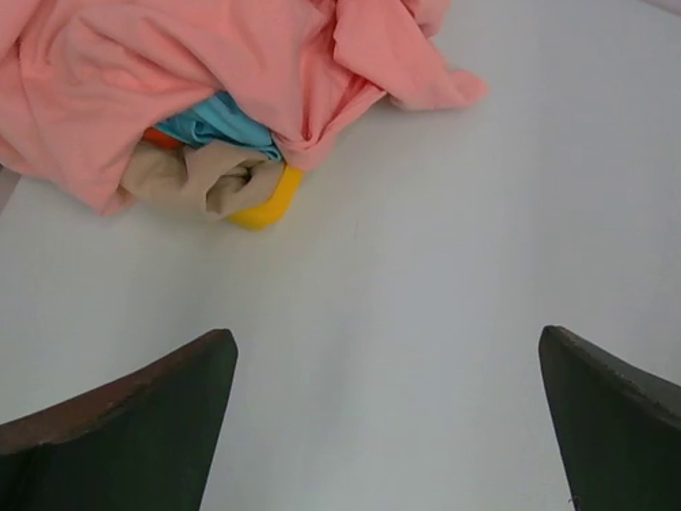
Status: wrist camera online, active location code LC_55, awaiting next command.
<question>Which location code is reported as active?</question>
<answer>Location code LC_55</answer>
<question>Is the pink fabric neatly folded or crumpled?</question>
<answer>The pink fabric is crumpled.</answer>
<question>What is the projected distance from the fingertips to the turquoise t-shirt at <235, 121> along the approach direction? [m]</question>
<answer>Roughly 0.204 m</answer>
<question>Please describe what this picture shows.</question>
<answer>The picture shows a heap of pink, turquoise and beige fabric with a yellow item beneath it on a pale surface, with two dark gripper fingers in the foreground.</answer>
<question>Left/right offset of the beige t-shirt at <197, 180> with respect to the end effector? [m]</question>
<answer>Left: 0.119 m</answer>
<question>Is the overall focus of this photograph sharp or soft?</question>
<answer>Soft</answer>
